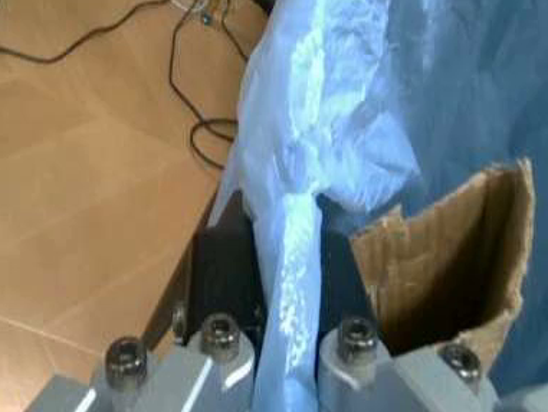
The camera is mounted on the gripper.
the point at (x=184, y=82) depth (m): 1.141
larger camera distance the point at (x=150, y=252) or the point at (x=141, y=100): point at (x=141, y=100)
farther object (the point at (x=252, y=18) | the point at (x=117, y=280)): point at (x=252, y=18)
the point at (x=35, y=140) depth (m): 0.902
3D distance between the point at (x=141, y=100) and the point at (x=150, y=252) (m): 0.298
spatial distance the point at (x=184, y=82) to the point at (x=147, y=82) (m): 0.096
